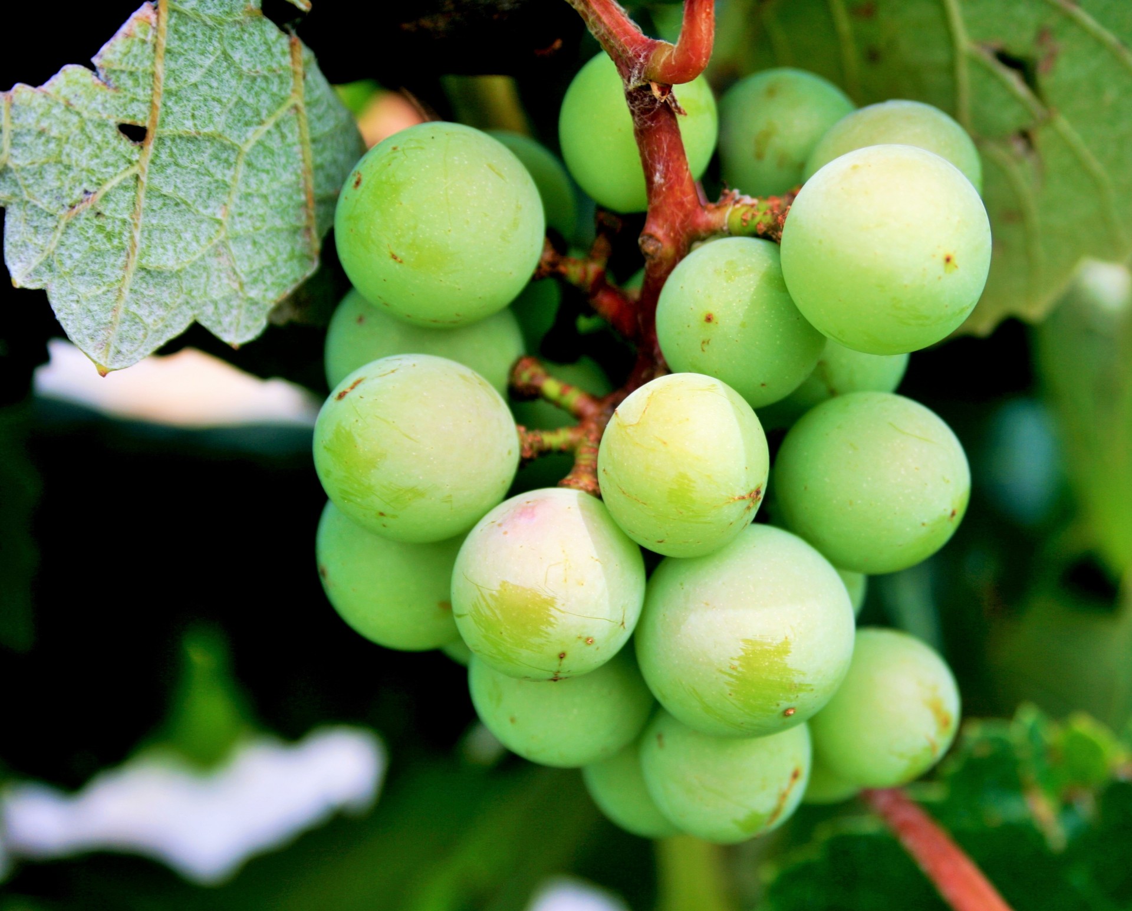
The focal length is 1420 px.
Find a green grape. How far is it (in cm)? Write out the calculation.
Pixel: (746, 634)
Endpoints: (644, 677), (846, 593)
Apparent size = √((846 - 644)² + (677 - 593)²) = 219 px
Real size ≈ 1.8 cm
Distance = focal length × real size / apparent size = 1420 × 1.8 / 219 = 11.7 cm
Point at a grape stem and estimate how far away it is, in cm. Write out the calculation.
Pixel: (935, 852)
Endpoints: (875, 790), (991, 910)
Apparent size = √((991 - 875)² + (910 - 790)²) = 167 px
Real size ≈ 1.8 cm
Distance = focal length × real size / apparent size = 1420 × 1.8 / 167 = 15.3 cm
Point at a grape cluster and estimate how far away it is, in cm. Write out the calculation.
Pixel: (671, 456)
Endpoints: (604, 55), (700, 835)
Apparent size = √((700 - 604)² + (835 - 55)²) = 786 px
Real size ≈ 6.5 cm
Distance = focal length × real size / apparent size = 1420 × 6.5 / 786 = 11.7 cm
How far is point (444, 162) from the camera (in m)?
0.116
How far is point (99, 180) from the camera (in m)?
0.119
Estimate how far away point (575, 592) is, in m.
0.111
